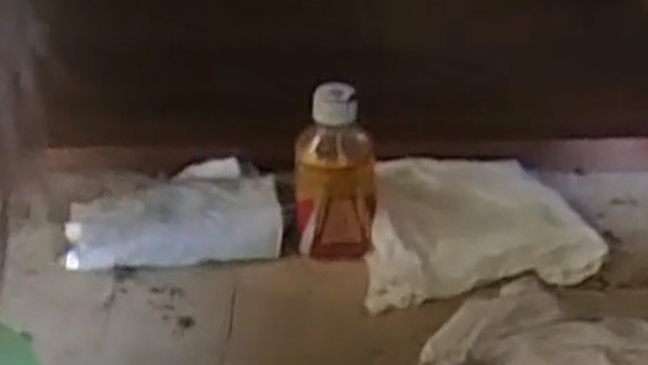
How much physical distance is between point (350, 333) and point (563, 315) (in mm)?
151

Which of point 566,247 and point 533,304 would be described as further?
point 566,247

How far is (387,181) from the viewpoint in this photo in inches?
30.86

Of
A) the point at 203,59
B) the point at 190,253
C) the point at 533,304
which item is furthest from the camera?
the point at 203,59

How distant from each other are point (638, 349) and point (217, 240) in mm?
315

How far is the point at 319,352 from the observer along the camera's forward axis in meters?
0.671

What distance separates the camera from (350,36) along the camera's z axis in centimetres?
123.2

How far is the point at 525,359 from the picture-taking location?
2.043 ft

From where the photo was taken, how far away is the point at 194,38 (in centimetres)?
107.6

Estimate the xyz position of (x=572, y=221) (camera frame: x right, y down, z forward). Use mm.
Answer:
(204, 32, 786)

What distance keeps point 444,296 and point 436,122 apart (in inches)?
28.57

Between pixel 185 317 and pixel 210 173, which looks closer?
pixel 185 317

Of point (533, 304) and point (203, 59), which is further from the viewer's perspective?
point (203, 59)

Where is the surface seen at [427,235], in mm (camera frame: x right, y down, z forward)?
(79, 40, 729)

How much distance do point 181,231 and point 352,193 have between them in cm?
13.4

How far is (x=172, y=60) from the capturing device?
3.533 feet

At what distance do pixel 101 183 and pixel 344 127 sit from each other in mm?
241

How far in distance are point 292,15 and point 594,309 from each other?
625 millimetres

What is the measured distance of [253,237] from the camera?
74.5 cm

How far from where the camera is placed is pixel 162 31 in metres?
1.087

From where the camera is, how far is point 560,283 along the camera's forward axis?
2.420 feet

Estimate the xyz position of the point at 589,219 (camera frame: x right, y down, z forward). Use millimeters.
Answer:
(222, 31, 797)

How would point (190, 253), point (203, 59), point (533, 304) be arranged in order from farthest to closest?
point (203, 59)
point (190, 253)
point (533, 304)
